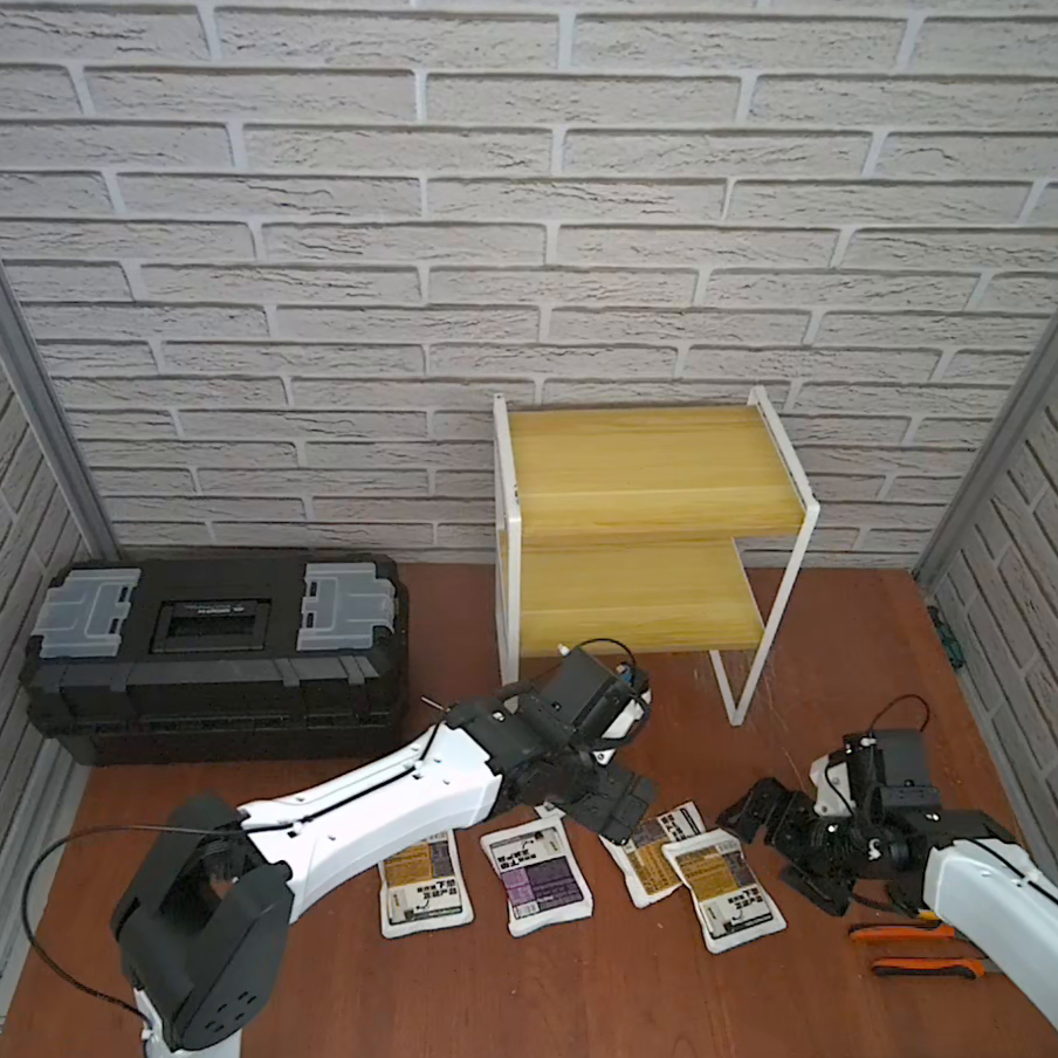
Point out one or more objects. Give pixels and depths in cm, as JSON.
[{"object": "black plastic toolbox", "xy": [129, 658], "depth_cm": 90.4}]
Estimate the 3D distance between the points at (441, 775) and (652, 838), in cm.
46.3
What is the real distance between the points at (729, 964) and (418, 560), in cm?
69.5
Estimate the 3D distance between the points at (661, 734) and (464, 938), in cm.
36.1
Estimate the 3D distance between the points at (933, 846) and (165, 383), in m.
0.952
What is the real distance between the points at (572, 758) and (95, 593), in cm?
59.1
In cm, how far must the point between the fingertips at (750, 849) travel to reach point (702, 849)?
6.2
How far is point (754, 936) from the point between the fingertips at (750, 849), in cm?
9.4
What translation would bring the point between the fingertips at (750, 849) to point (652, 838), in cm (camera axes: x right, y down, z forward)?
-9.0, 0.3, 6.6
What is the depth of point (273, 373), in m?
1.028
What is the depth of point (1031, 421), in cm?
102.6
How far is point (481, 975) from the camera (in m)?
0.874
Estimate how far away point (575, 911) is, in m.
0.908
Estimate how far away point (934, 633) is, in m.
1.171
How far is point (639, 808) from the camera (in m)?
0.759
